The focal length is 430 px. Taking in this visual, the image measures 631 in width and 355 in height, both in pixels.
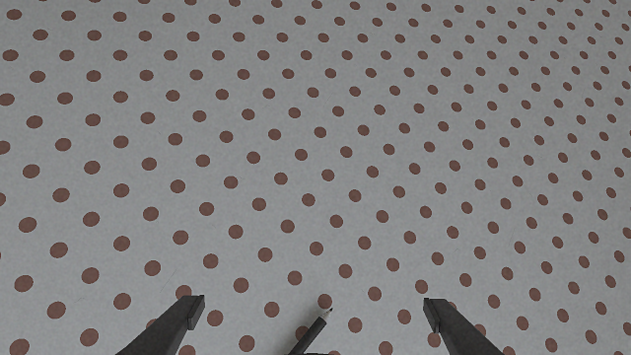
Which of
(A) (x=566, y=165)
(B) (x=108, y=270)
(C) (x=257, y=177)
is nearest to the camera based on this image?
(B) (x=108, y=270)

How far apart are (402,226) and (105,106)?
0.907 ft

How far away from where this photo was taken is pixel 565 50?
511mm

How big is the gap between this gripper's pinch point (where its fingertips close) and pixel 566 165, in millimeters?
400

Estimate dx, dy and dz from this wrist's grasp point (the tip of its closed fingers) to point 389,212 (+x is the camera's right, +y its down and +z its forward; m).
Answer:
(0.067, -0.013, 0.233)

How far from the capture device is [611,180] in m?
0.453

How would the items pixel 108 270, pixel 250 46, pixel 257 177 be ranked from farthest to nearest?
pixel 250 46 → pixel 257 177 → pixel 108 270

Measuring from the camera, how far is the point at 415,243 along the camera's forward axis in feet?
1.244

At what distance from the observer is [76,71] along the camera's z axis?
37.0 centimetres

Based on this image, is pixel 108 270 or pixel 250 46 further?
pixel 250 46

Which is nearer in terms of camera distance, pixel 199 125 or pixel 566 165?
pixel 199 125

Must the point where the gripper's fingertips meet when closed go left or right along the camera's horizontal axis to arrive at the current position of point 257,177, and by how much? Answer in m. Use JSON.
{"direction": "left", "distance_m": 0.049}

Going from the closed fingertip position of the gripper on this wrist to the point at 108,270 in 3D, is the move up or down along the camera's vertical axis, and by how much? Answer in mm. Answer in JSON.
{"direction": "down", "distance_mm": 25}

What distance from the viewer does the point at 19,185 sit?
32.6cm

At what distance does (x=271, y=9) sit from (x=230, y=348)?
0.323 meters

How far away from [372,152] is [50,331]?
290mm

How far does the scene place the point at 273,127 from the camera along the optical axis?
1.282 ft

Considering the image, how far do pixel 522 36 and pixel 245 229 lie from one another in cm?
39.5

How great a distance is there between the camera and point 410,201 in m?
0.393

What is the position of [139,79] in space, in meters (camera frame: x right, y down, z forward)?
(-0.155, -0.087, 0.380)

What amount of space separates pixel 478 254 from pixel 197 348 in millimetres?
251

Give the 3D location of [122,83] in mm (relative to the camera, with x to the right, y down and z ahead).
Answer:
(-168, -82, 375)

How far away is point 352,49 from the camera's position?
0.443 metres

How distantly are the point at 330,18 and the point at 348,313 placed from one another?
29.7 cm

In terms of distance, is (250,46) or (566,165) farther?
(566,165)

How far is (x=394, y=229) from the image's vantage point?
380 mm

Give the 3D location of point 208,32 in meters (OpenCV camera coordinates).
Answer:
(-0.103, -0.140, 0.413)
